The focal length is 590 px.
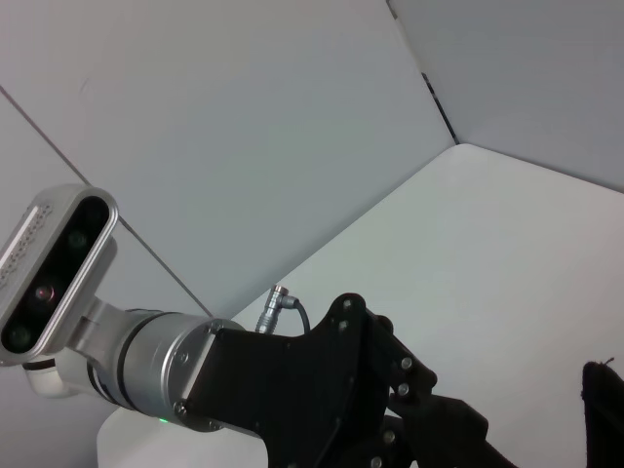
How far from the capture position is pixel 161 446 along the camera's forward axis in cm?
62.5

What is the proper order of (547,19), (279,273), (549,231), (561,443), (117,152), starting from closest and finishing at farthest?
(561,443), (547,19), (549,231), (117,152), (279,273)

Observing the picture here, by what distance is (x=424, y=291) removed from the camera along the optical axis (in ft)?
1.933

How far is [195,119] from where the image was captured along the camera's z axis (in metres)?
0.664

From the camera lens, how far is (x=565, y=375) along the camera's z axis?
440 millimetres

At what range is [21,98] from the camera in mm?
599

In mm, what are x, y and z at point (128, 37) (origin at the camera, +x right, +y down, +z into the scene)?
(-196, -204, 612)

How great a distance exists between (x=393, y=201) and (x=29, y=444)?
1.790ft

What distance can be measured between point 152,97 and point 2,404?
1.338ft

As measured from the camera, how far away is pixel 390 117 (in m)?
0.747

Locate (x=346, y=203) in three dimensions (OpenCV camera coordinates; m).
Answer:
(0.036, -0.042, 0.770)

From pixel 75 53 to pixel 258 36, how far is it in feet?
0.625

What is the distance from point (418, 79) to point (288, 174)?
0.202 meters

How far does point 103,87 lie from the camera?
621mm

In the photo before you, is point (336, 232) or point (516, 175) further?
point (336, 232)

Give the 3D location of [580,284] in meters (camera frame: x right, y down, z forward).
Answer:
(0.218, 0.041, 0.497)

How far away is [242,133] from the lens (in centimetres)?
68.9

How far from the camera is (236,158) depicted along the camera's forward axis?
2.287 feet

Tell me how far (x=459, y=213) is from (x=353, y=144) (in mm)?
168

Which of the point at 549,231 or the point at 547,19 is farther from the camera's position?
the point at 549,231

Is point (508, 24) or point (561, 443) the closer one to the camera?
point (561, 443)

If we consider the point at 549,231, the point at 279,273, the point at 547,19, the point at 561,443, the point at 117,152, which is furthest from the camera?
the point at 279,273

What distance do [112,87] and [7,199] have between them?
0.163m
